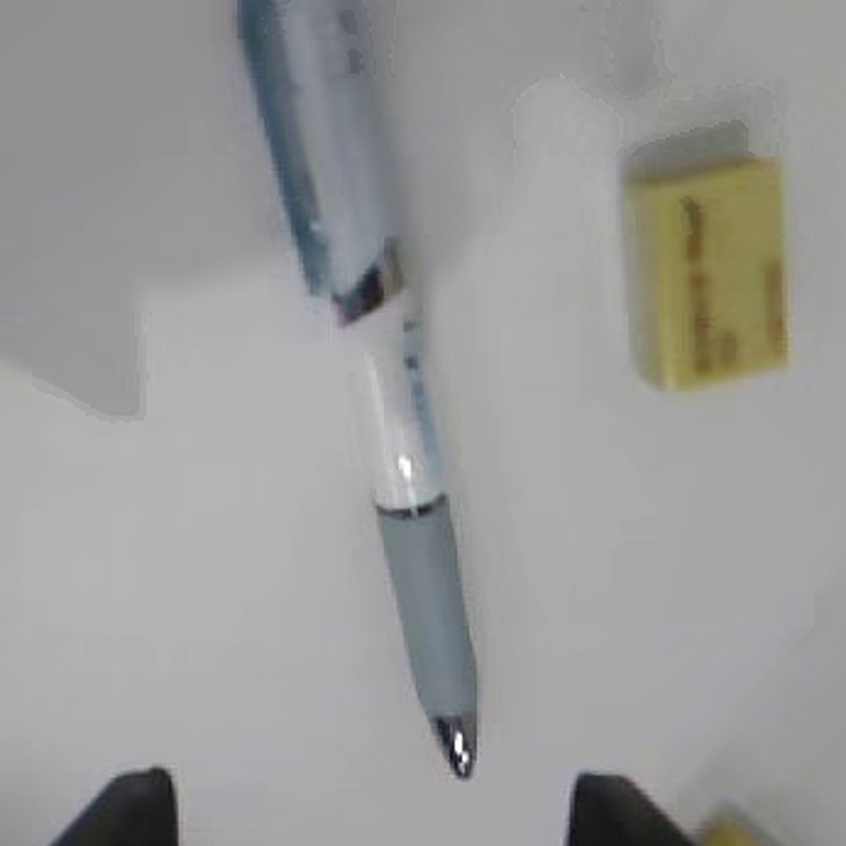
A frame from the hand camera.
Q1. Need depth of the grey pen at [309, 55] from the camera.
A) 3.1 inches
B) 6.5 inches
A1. B) 6.5 inches

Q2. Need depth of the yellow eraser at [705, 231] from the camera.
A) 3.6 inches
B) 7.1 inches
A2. B) 7.1 inches

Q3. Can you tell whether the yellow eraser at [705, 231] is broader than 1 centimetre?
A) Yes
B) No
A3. A) Yes

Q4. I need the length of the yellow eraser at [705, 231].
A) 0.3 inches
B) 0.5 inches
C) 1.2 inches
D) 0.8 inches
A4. C) 1.2 inches

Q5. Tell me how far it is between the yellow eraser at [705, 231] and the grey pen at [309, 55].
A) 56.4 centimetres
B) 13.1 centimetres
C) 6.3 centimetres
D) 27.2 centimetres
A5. C) 6.3 centimetres

